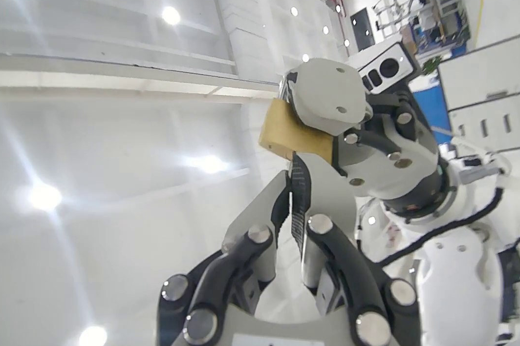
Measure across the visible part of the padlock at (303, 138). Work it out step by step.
Actual span ≈ 4.6 cm
Edge pixels: (264, 119), (332, 153)
Span in the image = √((332 − 264)² + (153 − 119)²) = 76 px
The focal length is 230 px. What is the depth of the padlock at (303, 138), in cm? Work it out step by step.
Depth = focal length × actual span / span in the image = 230 × 4.6 / 76 = 13.9 cm
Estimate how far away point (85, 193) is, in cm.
289.0
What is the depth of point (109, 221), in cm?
303.7
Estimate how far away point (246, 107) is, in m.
4.589
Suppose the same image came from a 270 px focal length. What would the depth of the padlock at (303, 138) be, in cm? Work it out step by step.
Depth = focal length × actual span / span in the image = 270 × 4.6 / 76 = 16.3 cm
